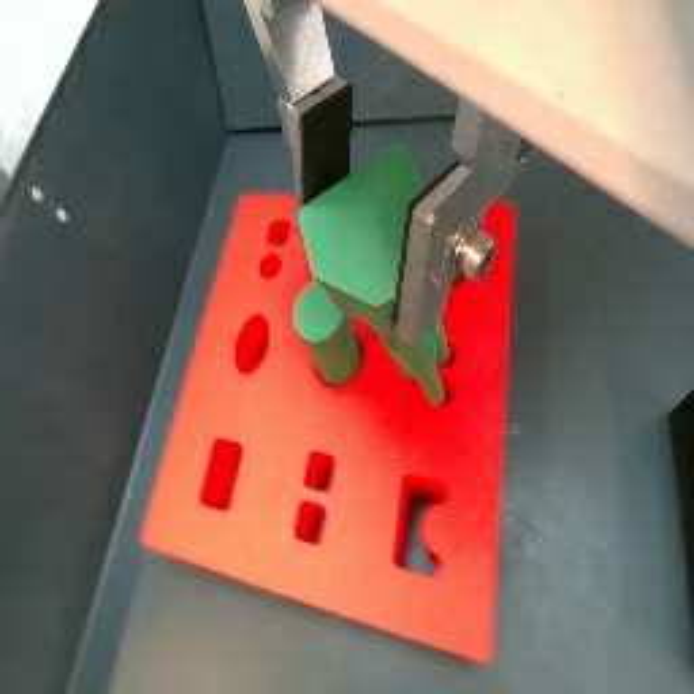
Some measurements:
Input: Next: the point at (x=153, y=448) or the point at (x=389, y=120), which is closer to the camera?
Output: point at (x=153, y=448)
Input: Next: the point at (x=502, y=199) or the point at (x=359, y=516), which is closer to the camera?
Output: point at (x=359, y=516)
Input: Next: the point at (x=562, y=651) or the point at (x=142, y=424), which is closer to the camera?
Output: point at (x=562, y=651)
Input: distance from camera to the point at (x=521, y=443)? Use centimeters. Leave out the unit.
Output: 30.3
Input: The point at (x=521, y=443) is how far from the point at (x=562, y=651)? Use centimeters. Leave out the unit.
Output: 10.0
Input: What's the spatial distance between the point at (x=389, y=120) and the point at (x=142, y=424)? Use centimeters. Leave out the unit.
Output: 32.7
